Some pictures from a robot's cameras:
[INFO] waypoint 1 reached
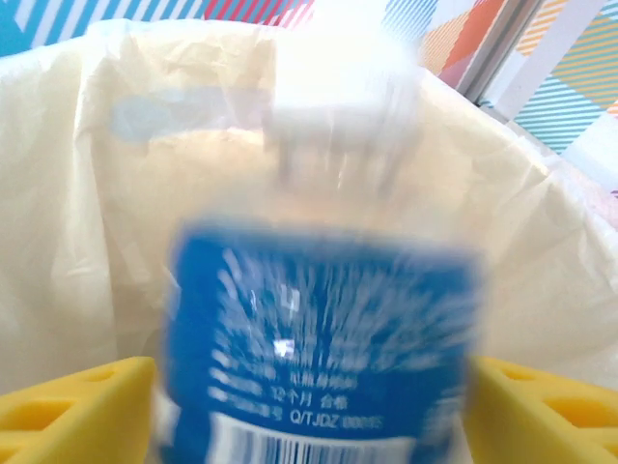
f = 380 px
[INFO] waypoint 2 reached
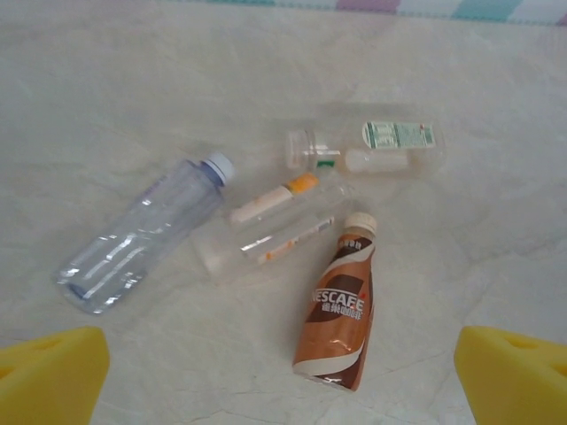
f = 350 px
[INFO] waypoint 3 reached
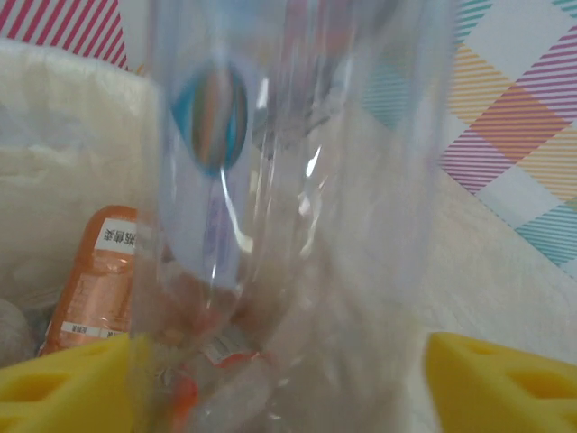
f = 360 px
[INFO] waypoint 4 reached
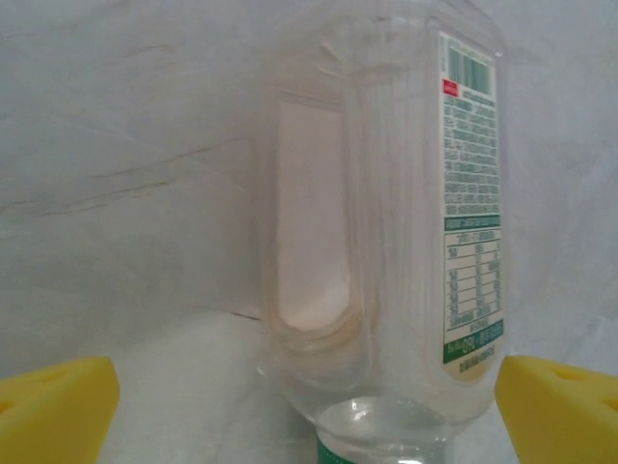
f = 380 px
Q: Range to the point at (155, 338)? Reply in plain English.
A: Estimated at 11.6 cm.
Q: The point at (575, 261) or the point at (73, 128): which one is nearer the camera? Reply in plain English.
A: The point at (73, 128) sits closer.
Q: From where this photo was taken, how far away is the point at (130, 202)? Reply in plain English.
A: Depth: 11.7 cm.
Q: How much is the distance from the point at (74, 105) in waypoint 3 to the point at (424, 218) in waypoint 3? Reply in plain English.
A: Approximately 49.7 cm.
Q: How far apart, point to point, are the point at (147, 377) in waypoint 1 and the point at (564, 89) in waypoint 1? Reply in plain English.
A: Just about 63.4 cm.
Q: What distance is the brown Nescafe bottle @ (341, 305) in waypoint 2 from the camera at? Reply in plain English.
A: Somewhere near 29.6 cm.
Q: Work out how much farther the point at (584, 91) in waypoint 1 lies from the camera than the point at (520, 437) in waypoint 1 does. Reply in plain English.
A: Roughly 43.6 cm.
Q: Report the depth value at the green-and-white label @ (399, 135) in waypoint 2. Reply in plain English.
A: It's 34.8 cm away.
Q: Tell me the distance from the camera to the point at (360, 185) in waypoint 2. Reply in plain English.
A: It's 39.3 cm away.
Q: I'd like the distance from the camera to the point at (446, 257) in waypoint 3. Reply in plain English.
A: Maybe 51.2 cm.
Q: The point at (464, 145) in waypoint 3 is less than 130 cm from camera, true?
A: Yes.
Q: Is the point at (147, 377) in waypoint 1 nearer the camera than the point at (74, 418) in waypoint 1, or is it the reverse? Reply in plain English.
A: The point at (74, 418) in waypoint 1 is nearer the lens.
